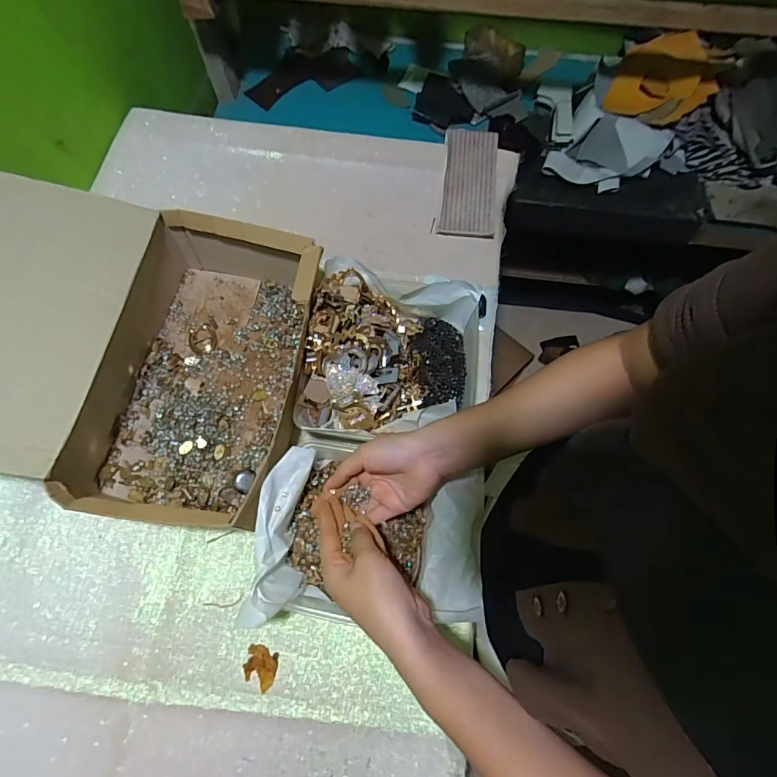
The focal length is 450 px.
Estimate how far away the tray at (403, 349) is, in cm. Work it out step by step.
Edge pixels: (367, 267), (339, 439)
True size ≈ 20.8 cm
Apparent size = √((367 - 339)² + (439 - 267)²) = 174 px
Depth = focal length · true size / apparent size = 450 · 20.8 / 174 = 53.8 cm
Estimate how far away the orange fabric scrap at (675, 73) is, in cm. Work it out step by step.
Edge pixels: (693, 31), (643, 123)
True size ≈ 18.6 cm
Apparent size = √((693 - 643)² + (123 - 31)²) = 105 px
Depth = focal length · true size / apparent size = 450 · 18.6 / 105 = 79.7 cm
